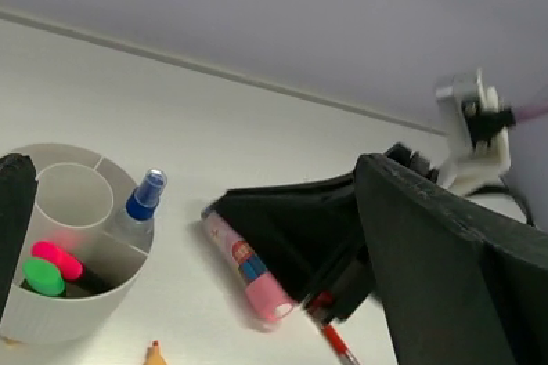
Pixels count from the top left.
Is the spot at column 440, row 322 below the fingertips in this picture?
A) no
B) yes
B) yes
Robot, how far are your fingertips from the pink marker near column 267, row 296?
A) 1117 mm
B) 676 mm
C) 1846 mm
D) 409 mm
D) 409 mm
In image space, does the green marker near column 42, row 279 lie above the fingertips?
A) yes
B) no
B) no
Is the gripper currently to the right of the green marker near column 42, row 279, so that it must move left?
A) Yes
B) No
A) Yes
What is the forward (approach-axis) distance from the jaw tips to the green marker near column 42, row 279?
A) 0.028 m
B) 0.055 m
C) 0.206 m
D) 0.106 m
B) 0.055 m
